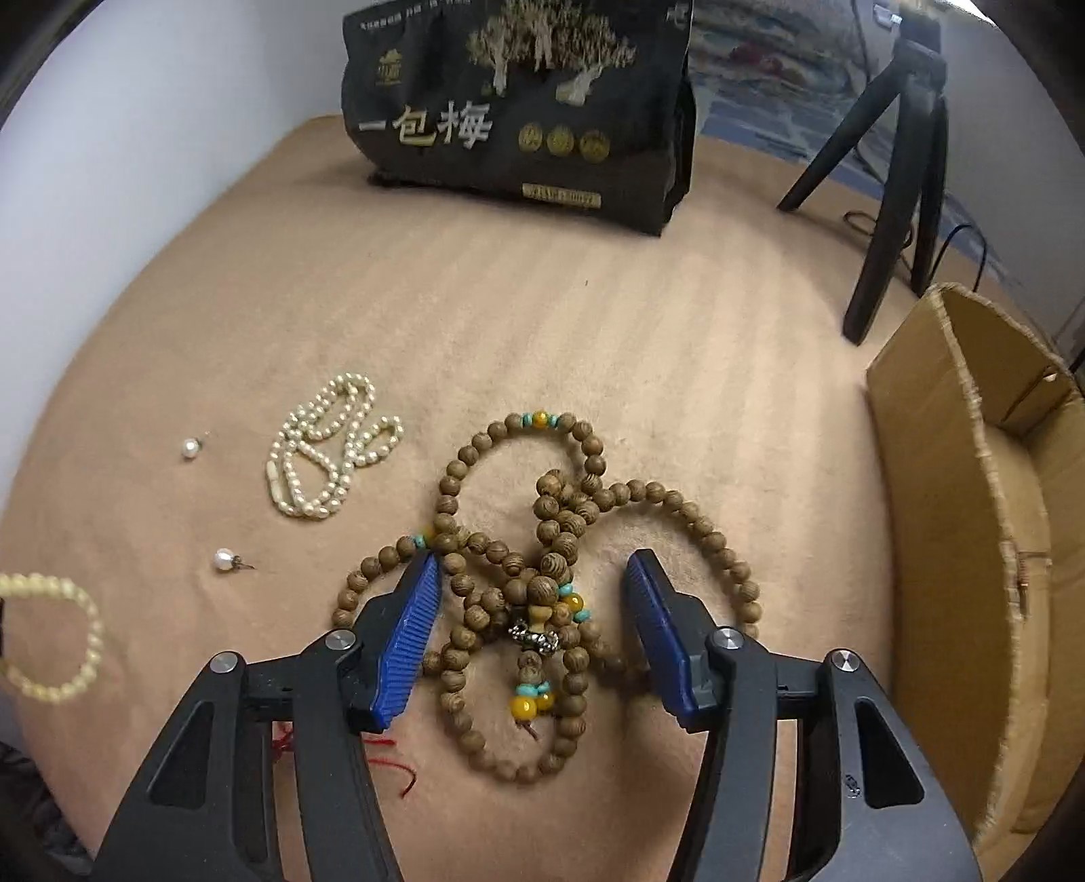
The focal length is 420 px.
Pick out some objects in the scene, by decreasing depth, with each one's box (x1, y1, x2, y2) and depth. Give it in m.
1. white pearl necklace: [266, 372, 403, 520]; 0.153 m
2. pearl earring: [214, 548, 256, 573]; 0.120 m
3. brown wooden bead necklace: [332, 410, 762, 784]; 0.105 m
4. red string: [271, 723, 417, 798]; 0.089 m

